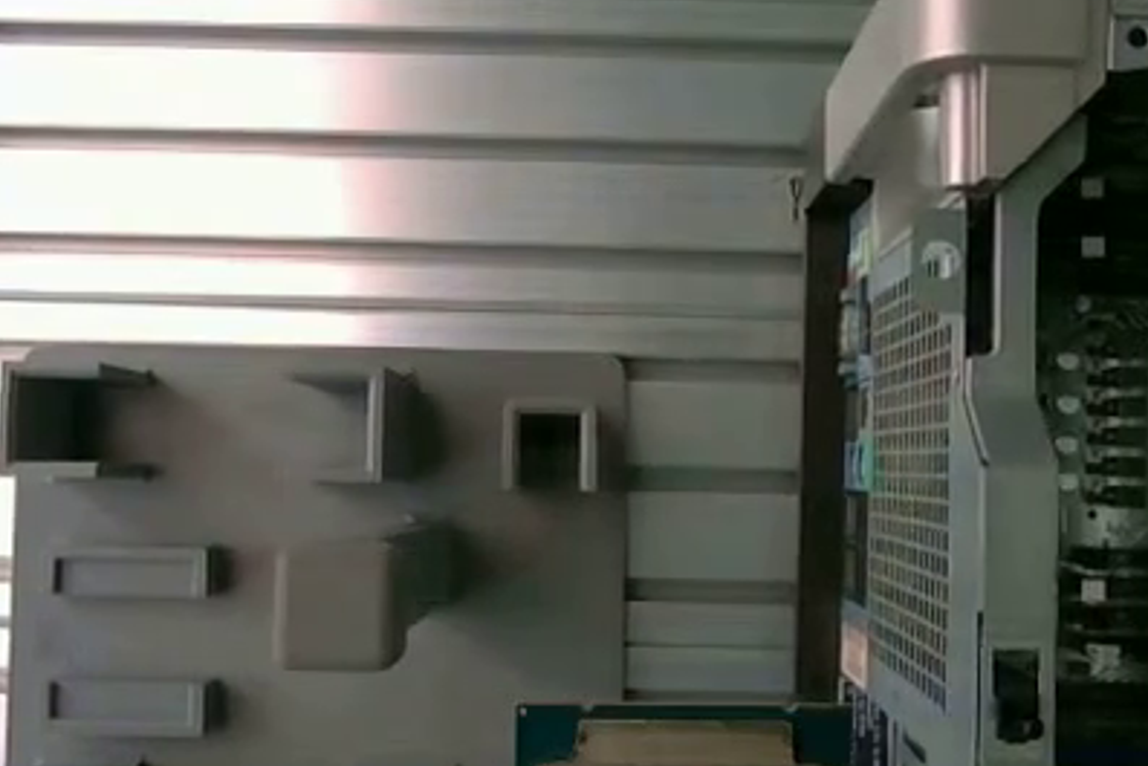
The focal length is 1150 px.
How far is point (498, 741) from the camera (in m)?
0.405
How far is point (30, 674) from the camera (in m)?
0.406
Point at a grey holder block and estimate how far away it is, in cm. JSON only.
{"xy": [345, 596], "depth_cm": 26.8}
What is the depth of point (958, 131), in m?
0.258
